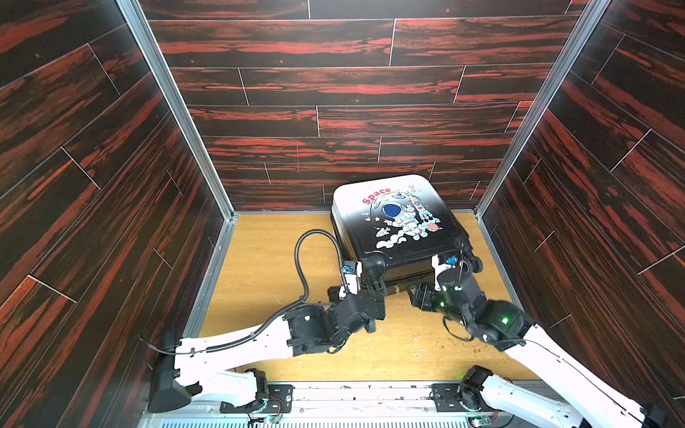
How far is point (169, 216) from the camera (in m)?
0.842
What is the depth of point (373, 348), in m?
0.846
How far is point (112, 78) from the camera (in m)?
0.635
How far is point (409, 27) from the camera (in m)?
0.703
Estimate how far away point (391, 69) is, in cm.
78.2
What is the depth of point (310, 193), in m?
1.172
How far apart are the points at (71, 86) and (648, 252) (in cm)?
127.1
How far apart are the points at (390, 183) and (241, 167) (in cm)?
60.5
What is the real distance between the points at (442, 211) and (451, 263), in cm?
36.0
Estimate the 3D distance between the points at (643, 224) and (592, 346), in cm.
34.8
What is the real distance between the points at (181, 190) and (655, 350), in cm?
133.3
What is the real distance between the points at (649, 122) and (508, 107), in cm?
38.8
